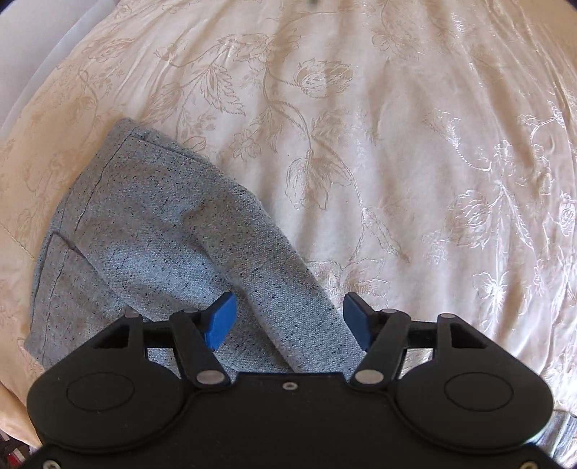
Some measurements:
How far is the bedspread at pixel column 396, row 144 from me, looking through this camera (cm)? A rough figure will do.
22 cm.
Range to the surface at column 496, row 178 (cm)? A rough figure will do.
21 cm.
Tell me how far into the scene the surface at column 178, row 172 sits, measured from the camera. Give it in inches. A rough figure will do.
7 in.
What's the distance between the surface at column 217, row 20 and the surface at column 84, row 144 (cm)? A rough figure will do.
23 cm.
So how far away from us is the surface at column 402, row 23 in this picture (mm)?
246 mm.
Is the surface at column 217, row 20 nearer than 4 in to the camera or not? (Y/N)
N.
